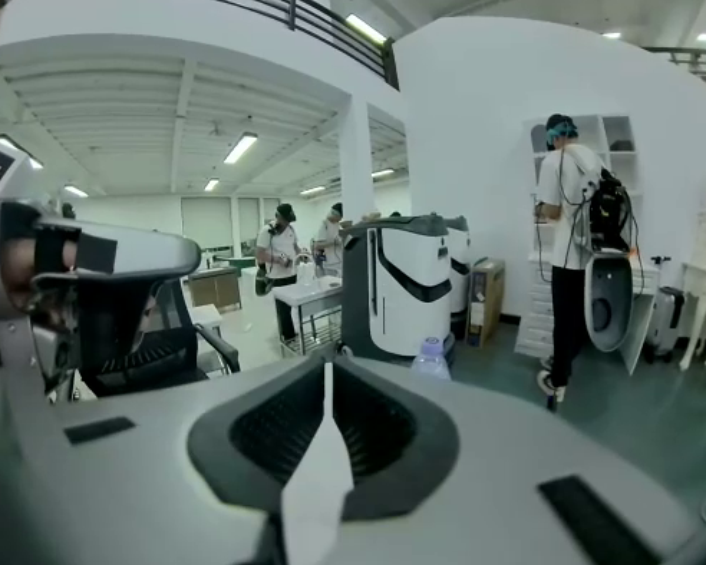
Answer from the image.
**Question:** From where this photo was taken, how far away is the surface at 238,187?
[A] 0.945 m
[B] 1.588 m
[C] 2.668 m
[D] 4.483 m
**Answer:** D

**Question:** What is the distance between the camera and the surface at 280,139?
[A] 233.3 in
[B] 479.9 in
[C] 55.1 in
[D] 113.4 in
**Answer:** D

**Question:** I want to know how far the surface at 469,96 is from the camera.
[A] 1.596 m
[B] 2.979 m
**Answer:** A

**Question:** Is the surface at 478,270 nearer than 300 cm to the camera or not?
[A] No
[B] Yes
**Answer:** B

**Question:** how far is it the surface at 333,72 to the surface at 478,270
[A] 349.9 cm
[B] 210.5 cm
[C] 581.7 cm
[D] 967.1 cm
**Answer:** B

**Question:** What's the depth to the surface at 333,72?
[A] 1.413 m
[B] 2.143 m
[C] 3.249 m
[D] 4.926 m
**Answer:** A

